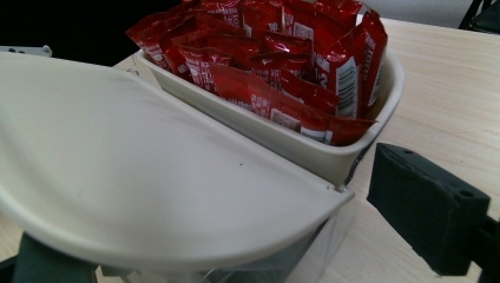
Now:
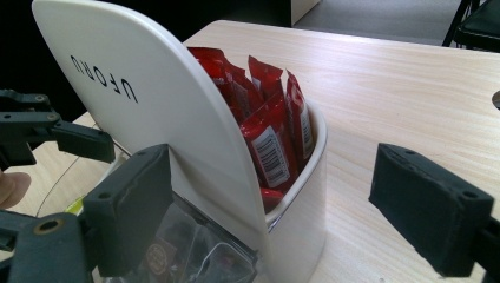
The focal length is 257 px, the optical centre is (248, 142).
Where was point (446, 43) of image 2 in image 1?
hidden
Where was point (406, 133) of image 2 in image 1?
[433, 111]
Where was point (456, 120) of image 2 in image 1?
[485, 101]
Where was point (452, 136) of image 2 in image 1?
[481, 115]
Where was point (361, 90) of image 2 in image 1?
hidden
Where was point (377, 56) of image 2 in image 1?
[402, 37]
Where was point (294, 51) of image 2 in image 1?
hidden
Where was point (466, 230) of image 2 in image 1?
on the gripper
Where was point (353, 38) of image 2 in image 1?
hidden
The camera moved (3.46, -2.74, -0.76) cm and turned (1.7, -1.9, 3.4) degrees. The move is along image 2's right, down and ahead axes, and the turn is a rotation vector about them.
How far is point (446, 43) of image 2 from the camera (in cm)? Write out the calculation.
Same point in image 1: hidden, so can't triangulate
Depth by eye ≈ 77.8 cm
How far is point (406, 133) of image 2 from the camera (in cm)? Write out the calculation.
Same point in image 1: (433, 111)
Lens distortion: small
Corrected for the turn = (433, 111) rotated by (-1.7, 1.9, -3.4) degrees = (444, 107)
Disparity in x = 444 − 406 = 38 px
Pixels from centre = 444 − 248 = 196 px
Depth = (focal length × move right − pixels from centre × move ahead) / disparity = (257 × 3.46 − 196 × (-0.76)) / 38 = (889.22 − (-148.96)) / 38 = 1038.18 / 38 = 27.3 cm
